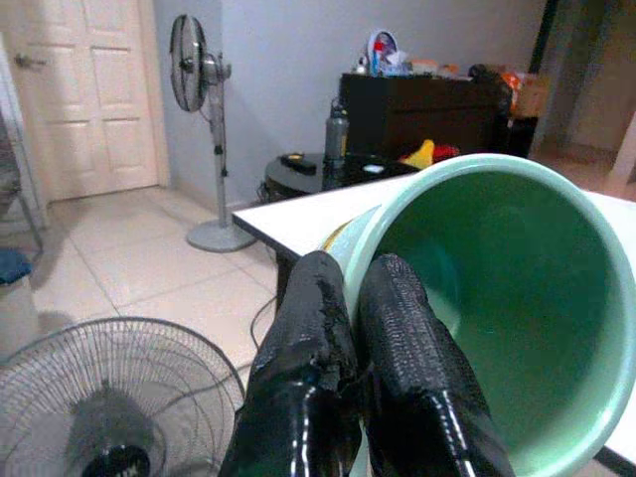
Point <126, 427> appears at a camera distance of 63.3 centimetres.
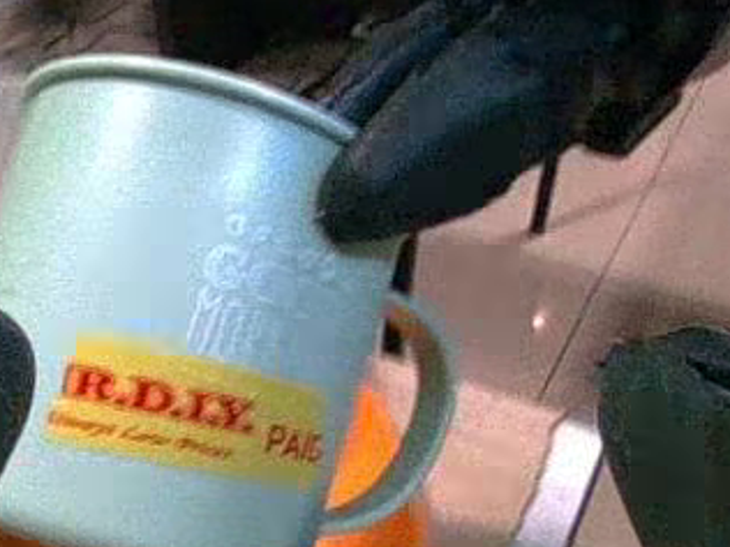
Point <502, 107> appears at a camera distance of 16.8 centimetres.
